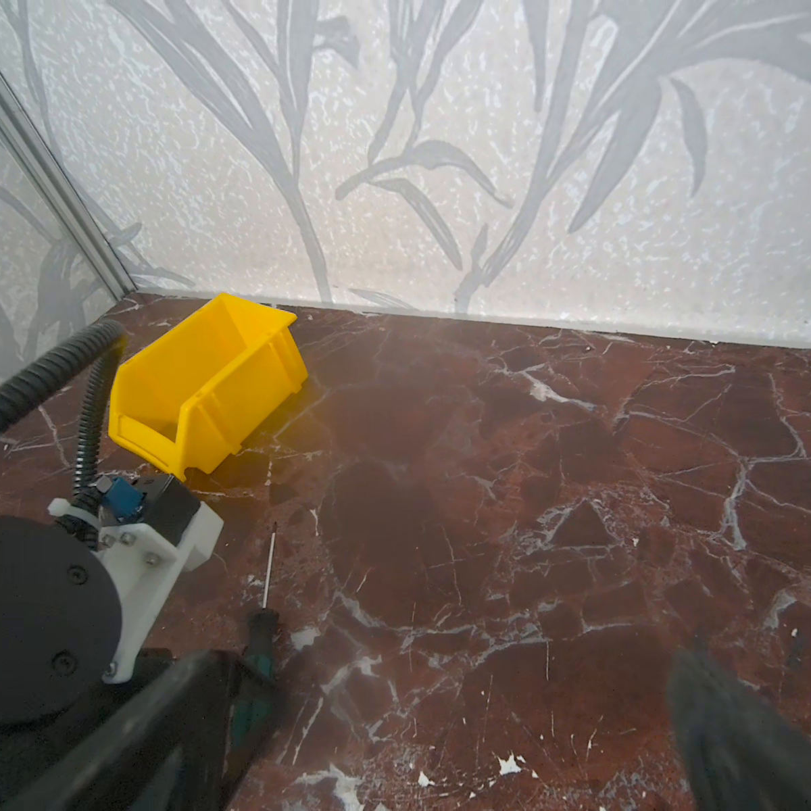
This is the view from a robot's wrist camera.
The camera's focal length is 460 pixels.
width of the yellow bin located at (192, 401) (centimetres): 13.7
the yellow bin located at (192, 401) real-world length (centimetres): 19.9
